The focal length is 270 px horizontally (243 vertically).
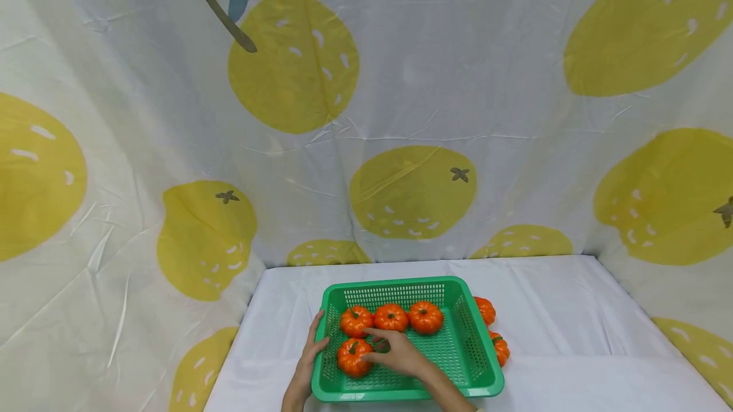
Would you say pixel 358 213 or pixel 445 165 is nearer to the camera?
pixel 445 165

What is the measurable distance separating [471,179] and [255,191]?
1.761 feet

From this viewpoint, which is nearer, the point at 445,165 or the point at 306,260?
the point at 445,165

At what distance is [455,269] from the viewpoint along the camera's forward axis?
0.791 m

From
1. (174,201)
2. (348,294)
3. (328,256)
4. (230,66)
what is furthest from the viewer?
(328,256)

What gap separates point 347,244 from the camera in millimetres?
807

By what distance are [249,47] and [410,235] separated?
601 mm

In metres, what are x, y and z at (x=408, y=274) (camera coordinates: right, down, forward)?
(0.141, 0.227, 0.790)

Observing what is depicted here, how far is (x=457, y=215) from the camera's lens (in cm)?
71.5

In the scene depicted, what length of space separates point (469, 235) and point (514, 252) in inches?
6.34

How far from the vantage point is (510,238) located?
0.748 meters

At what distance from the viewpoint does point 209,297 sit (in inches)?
24.67

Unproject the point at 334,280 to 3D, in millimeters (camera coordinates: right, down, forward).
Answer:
(-77, 247, 794)

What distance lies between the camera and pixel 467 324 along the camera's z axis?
1.911 ft

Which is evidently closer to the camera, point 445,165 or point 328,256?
point 445,165

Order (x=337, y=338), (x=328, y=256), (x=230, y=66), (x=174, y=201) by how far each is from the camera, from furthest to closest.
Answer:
(x=328, y=256) > (x=337, y=338) > (x=174, y=201) > (x=230, y=66)

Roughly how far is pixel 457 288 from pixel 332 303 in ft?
0.980

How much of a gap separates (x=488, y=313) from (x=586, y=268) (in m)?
0.358

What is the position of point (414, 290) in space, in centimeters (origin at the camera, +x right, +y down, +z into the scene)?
(14.9, 26.2, 74.1)

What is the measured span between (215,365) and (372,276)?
448mm

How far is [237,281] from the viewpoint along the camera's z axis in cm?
74.8

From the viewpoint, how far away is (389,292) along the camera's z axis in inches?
28.93

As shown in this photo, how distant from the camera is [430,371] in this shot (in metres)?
0.441
